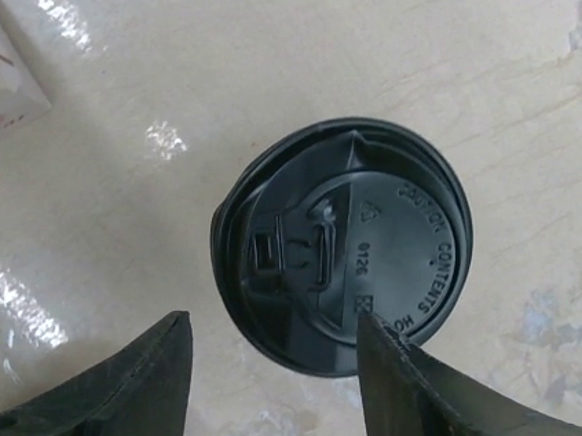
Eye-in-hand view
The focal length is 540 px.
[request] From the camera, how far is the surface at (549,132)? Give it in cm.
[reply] 31.7 cm
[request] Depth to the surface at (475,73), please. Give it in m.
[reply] 0.305 m
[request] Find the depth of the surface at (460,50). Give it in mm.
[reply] 302 mm
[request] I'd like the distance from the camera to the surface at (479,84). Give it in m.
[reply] 0.306 m
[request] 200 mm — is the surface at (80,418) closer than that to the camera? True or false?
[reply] true
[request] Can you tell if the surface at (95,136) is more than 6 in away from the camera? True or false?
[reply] true
